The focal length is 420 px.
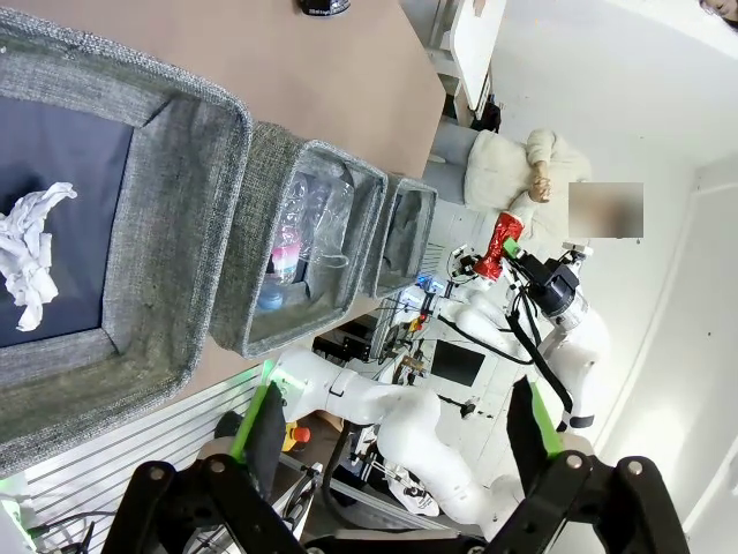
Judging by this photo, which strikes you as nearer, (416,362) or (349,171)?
(349,171)

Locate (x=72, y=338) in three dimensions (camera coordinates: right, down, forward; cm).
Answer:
(-22.8, 4.2, 25.8)

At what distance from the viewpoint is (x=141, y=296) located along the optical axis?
31.0cm

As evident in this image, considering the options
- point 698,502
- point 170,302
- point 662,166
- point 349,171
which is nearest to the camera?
point 170,302

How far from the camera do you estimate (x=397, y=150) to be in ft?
2.69

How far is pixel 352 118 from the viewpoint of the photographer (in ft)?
1.94

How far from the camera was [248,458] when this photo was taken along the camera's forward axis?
0.10 metres

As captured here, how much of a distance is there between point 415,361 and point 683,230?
105.97 inches

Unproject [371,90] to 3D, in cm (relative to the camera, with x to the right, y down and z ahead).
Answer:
(-0.1, -30.2, 61.1)

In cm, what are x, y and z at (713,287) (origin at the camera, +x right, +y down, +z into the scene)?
(239.9, 3.4, 224.4)

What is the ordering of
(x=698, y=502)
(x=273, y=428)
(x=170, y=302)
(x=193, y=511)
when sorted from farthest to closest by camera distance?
(x=698, y=502) → (x=170, y=302) → (x=273, y=428) → (x=193, y=511)

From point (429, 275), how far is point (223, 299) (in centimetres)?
195.9

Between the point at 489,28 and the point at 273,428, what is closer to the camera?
the point at 273,428

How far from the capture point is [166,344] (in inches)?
12.08

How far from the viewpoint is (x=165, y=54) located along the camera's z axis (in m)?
0.26

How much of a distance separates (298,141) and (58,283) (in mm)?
228

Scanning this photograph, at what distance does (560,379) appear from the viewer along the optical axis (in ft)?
2.64

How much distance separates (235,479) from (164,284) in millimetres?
259

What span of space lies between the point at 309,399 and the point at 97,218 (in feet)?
2.45

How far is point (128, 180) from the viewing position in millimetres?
270

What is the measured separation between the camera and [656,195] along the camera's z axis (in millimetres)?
3093

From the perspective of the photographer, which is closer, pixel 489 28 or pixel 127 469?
pixel 127 469

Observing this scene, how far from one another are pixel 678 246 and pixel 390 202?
3.56 metres
